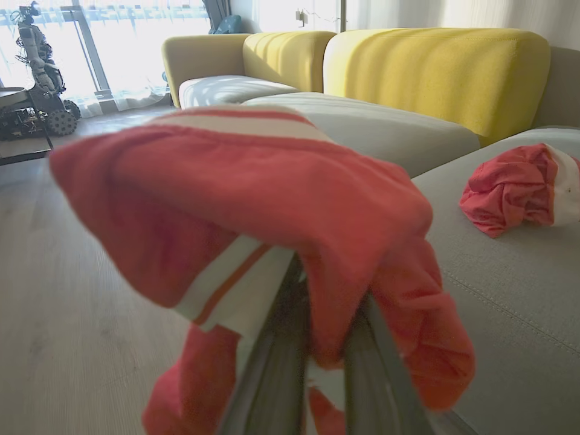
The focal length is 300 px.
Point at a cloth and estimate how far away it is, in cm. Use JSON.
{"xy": [531, 186], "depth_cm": 43.3}
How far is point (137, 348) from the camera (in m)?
0.703
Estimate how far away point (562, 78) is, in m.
1.059
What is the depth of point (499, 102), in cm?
102.8
